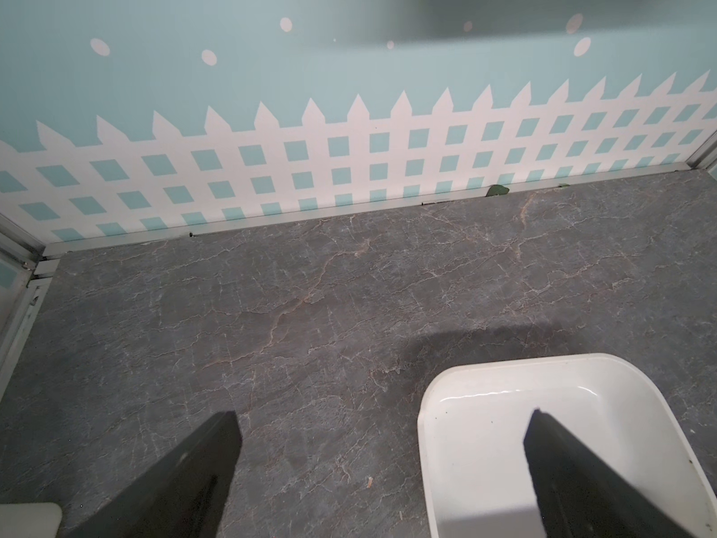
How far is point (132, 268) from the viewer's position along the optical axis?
443mm

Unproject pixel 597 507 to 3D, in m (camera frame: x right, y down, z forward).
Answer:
(0.052, 0.049, 0.063)

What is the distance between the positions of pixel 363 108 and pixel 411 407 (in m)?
0.354

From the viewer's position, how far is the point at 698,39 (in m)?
0.378

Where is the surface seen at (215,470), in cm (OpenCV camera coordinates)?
(-4.0, 5.3, 8.9)

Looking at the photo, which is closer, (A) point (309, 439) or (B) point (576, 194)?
(A) point (309, 439)

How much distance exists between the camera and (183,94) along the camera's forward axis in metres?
0.353

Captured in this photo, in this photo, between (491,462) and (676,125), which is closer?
(491,462)

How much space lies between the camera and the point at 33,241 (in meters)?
0.466

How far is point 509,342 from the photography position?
0.372 metres

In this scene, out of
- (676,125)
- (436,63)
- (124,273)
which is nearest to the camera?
(436,63)

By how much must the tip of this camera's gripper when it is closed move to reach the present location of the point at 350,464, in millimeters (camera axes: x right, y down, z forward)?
(-14, 140, 219)

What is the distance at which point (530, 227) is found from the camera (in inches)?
18.29

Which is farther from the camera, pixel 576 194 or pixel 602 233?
pixel 576 194

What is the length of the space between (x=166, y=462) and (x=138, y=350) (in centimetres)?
38.1

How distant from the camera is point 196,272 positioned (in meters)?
0.437

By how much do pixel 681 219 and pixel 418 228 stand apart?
0.451m

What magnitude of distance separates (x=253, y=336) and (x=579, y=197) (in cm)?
56.3

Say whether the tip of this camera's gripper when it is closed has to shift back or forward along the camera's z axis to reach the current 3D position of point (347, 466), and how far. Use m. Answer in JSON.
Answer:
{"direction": "forward", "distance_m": 0.218}

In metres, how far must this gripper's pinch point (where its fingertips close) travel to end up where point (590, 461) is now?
0.056

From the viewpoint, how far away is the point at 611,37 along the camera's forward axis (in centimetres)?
36.2

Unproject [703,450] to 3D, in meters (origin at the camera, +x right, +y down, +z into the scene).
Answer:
(0.378, 0.186, 0.305)

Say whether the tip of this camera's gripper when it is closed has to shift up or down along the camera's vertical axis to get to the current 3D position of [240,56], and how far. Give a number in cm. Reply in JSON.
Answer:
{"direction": "up", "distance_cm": 26.5}

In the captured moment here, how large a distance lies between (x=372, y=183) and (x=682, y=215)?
0.530m

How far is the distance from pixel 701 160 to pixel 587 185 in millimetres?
282

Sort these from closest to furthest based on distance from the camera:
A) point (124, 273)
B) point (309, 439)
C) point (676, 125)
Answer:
1. point (309, 439)
2. point (124, 273)
3. point (676, 125)

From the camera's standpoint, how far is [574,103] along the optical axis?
43.1 cm
